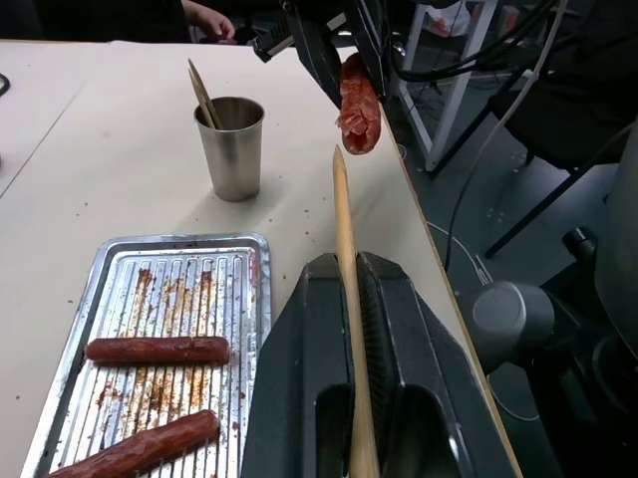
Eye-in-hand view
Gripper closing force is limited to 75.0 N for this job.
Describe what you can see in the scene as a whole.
A black gripper holds a pointed wooden stick upright in front of the camera, while another black gripper holds a sausage near the stick's tip. On the pale table are a metal cup with sticks in it and a ridged metal tray with two more sausages. A person's hand shows at the top, and there are cables and dark equipment off to the right.
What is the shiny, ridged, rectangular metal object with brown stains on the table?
A metal tray
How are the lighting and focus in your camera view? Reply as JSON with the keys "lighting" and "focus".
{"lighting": "bright enough over the table, darker around the floor", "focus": "mostly clear"}
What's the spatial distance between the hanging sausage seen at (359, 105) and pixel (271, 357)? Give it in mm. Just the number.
137
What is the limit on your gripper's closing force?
75.0 N
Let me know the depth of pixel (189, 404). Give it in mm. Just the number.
242
